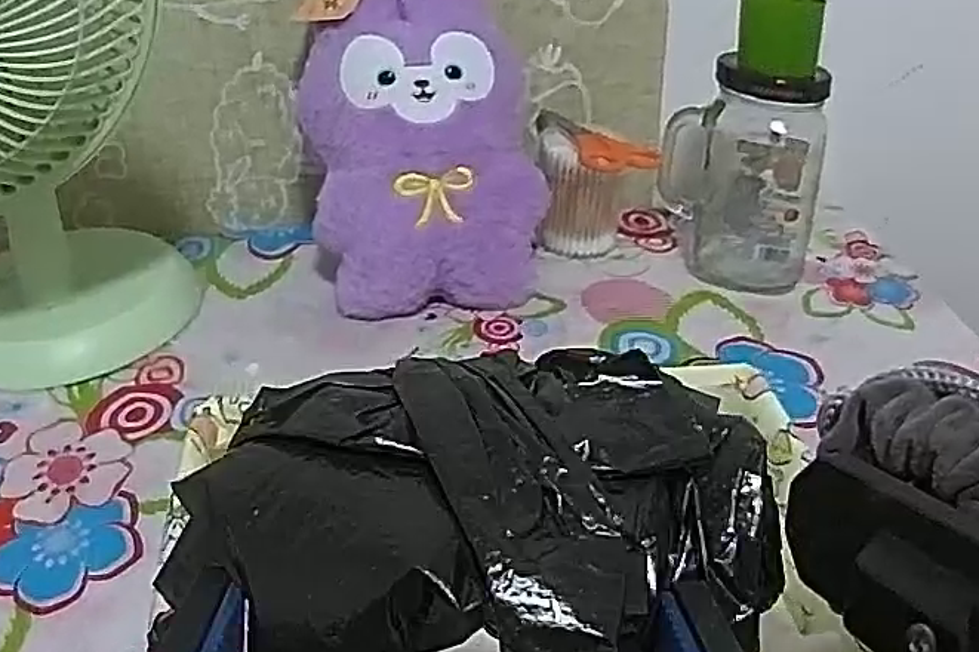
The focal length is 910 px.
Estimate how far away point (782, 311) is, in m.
0.537
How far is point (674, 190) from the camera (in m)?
0.594
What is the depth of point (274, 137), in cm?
61.3
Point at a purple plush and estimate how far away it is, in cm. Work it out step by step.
Position in the image: (408, 92)
Edge pixels: (315, 152), (525, 125)
Span in the image = sqrt((525 - 315)^2 + (152 - 125)^2) = 212 px
Physical span: about 12.6 cm
Depth = focal length * physical span / span in the image = 910 * 12.6 / 212 = 54.1 cm
